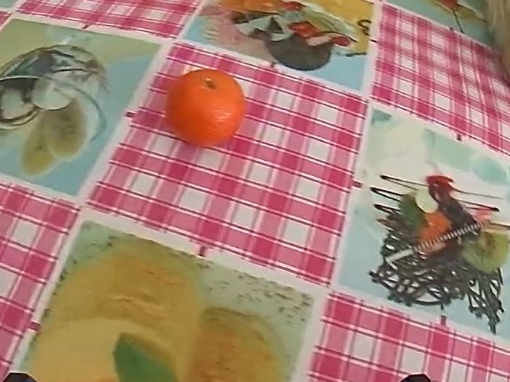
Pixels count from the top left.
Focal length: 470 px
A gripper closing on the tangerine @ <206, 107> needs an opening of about 4cm.
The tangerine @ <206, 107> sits 21cm from the camera.
